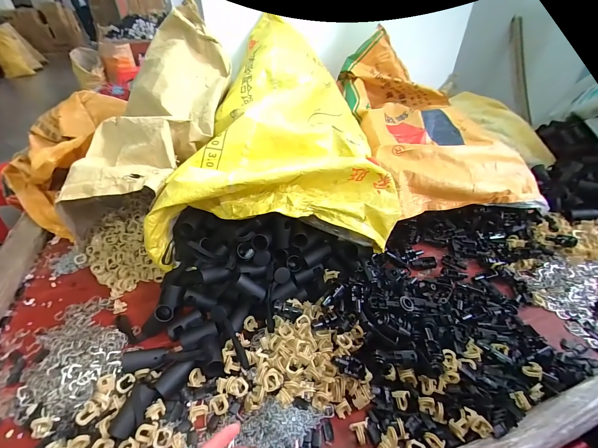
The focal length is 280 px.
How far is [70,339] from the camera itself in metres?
0.49

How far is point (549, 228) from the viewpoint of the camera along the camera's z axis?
27.37 inches

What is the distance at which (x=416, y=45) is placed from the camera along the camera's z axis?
3.835 feet

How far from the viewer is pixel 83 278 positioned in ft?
1.98

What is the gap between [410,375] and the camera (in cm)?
42.5

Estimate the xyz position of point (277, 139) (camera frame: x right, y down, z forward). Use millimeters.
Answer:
(-45, -175, 588)

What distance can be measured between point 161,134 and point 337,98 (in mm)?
504

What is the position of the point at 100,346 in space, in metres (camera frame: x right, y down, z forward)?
(-0.335, 0.206, 0.475)

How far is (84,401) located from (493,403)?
0.59 metres

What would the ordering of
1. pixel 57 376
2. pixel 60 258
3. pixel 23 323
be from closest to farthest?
pixel 57 376 → pixel 23 323 → pixel 60 258

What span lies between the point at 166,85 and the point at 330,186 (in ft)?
1.58

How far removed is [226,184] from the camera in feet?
1.57

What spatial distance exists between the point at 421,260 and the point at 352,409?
360mm

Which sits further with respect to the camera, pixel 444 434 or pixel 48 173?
pixel 48 173

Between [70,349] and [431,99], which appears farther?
[431,99]

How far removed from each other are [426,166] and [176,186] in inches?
22.31

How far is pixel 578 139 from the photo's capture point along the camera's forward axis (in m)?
0.89

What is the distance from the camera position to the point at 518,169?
0.71m

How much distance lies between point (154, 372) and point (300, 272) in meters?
0.29

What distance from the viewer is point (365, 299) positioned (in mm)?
491

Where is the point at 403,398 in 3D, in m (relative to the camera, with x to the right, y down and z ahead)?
(0.153, 0.255, 0.412)

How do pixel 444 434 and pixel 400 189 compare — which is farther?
pixel 400 189

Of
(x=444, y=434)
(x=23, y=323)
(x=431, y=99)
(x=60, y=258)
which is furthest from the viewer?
(x=431, y=99)
